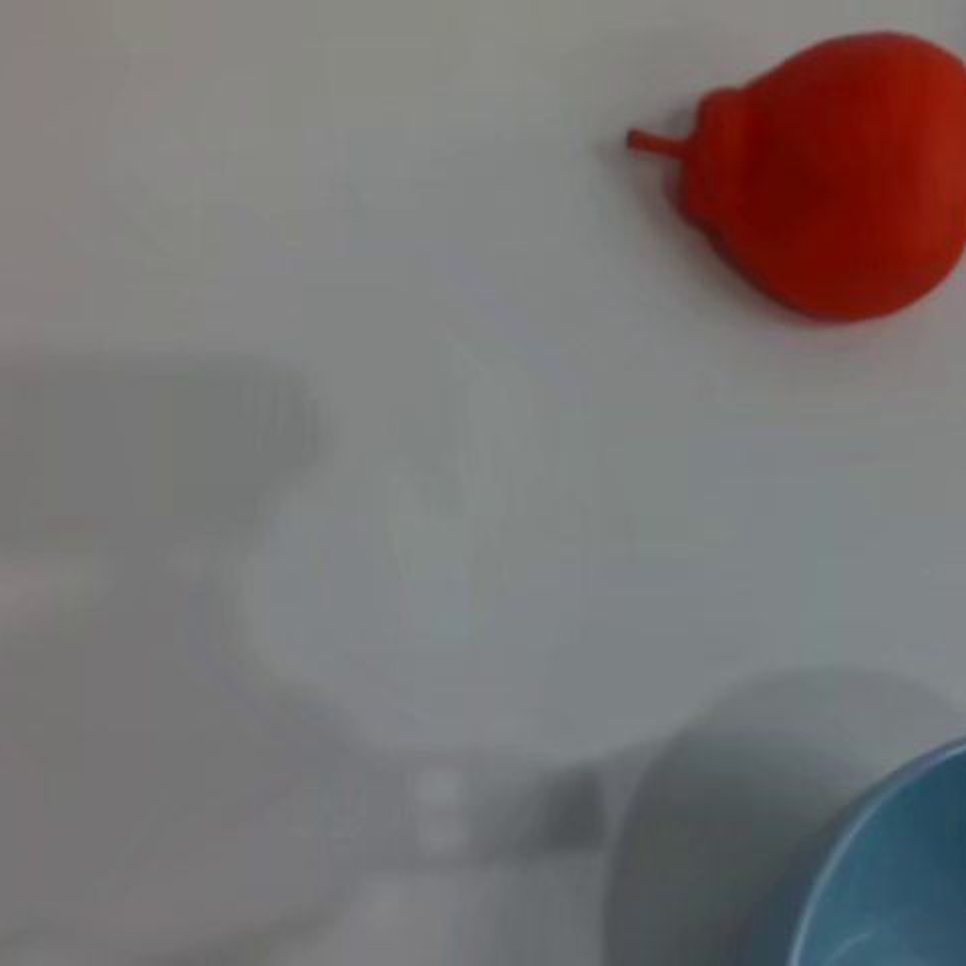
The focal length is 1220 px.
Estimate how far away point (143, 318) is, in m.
0.335
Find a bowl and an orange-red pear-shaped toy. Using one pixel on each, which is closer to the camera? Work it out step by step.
Bowl: at (946, 870), depth: about 30.1 cm
Orange-red pear-shaped toy: at (836, 172), depth: about 34.6 cm
Compare the depths: 30.1 < 34.6
Closer to the camera: bowl
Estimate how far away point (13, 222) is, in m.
0.336
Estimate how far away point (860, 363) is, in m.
0.383
